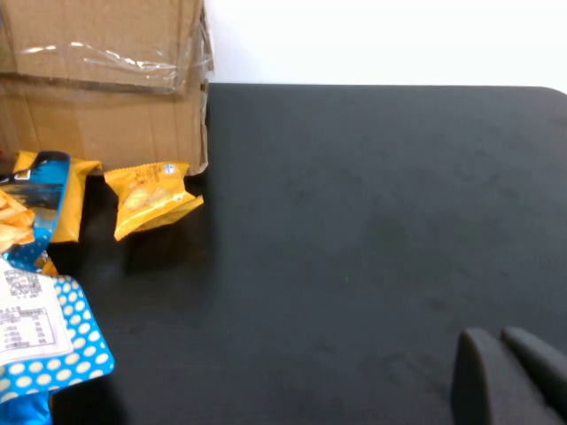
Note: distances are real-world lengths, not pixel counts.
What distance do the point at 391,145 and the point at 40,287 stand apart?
37.3cm

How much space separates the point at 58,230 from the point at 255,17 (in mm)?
339

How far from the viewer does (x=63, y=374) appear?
0.295 meters

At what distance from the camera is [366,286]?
41.4 centimetres

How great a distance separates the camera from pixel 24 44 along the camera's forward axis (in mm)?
374

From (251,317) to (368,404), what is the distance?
98 mm

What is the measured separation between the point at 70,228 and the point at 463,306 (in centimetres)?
30.7

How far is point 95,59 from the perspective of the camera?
1.277ft

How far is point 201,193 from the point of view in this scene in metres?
0.476

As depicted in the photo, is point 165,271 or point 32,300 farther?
point 165,271

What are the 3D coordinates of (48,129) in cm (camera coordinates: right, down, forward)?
(-18.8, -7.6, 43.6)

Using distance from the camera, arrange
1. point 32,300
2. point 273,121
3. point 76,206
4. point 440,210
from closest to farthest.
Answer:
point 32,300 < point 76,206 < point 440,210 < point 273,121

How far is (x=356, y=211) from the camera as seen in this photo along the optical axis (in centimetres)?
47.9

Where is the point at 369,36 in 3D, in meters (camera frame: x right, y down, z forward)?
(0.104, -0.222, 0.639)

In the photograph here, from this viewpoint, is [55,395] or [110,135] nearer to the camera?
[55,395]

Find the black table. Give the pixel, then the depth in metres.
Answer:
[371,221], 0.472 metres

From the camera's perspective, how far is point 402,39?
0.647 metres

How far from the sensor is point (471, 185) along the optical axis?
0.527 m
